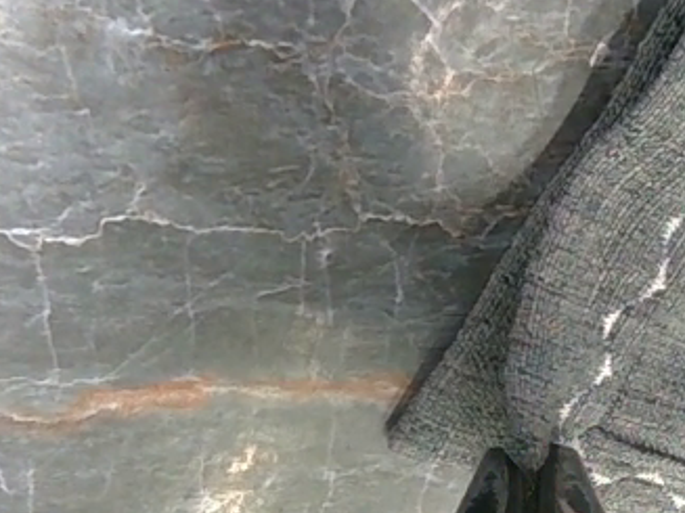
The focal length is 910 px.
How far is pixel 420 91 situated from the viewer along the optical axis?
0.422 ft

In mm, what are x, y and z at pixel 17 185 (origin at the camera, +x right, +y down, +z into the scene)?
(-41, -9, 130)

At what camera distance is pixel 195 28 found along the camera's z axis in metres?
0.122

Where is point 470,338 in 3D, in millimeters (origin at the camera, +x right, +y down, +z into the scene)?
(21, 14, 150)

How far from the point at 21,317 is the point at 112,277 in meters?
0.014

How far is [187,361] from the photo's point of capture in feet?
0.482

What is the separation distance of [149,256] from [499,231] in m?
0.051

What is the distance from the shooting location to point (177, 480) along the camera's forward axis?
0.159 m

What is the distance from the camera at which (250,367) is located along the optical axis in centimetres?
14.9

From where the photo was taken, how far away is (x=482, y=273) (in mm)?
145

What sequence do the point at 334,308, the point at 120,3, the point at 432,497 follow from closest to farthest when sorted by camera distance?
1. the point at 120,3
2. the point at 334,308
3. the point at 432,497

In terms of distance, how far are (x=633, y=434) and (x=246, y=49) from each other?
0.329 ft

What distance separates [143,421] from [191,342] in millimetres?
17

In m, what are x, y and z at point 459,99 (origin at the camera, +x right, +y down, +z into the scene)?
(0.017, -0.022, 0.130)

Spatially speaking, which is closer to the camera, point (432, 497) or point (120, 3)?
point (120, 3)

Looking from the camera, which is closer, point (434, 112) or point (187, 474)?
point (434, 112)

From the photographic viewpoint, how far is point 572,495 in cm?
11.2

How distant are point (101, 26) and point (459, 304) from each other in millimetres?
65

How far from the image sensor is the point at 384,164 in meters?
0.134

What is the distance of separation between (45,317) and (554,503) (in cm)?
7.7

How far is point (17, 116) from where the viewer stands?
0.125 m

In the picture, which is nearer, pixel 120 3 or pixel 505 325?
pixel 120 3

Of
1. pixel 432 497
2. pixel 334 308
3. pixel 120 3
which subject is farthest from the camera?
pixel 432 497
